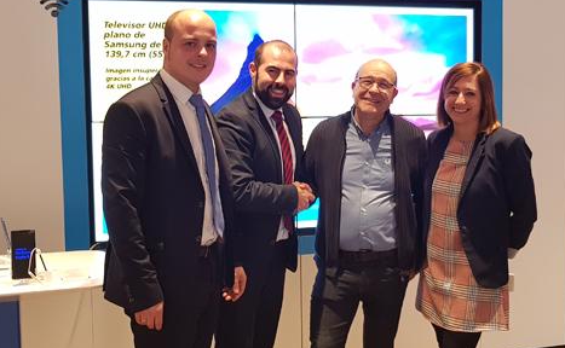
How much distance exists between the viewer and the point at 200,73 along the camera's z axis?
2325 mm

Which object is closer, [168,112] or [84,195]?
[168,112]

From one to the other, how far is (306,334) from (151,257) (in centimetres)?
184

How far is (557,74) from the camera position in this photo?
4.14 metres

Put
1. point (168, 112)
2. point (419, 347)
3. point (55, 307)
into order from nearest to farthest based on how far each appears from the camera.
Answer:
point (168, 112) → point (55, 307) → point (419, 347)

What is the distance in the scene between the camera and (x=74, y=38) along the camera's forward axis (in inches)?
136

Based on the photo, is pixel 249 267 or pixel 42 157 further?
pixel 42 157

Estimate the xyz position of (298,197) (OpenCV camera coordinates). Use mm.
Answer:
(58, 86, 2627)

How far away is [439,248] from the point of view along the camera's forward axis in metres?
2.71

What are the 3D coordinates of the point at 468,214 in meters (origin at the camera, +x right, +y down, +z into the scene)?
(0.68, 0.15, 2.61)

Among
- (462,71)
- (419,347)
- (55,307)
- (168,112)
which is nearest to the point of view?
(168,112)

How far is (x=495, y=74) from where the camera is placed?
4.03 metres

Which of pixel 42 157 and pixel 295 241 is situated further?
pixel 42 157

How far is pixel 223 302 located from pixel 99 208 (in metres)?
1.16

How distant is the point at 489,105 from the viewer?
2656 millimetres

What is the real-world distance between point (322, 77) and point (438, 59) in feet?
2.23

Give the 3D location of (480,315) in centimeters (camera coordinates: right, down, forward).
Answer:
(74, 53, 264)

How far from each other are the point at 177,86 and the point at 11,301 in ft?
3.82

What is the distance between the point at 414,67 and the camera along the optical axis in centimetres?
391

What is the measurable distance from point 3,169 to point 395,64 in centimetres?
206

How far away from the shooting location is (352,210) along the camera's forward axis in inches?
108

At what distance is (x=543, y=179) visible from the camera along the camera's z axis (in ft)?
13.7

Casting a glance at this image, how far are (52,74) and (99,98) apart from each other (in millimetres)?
244
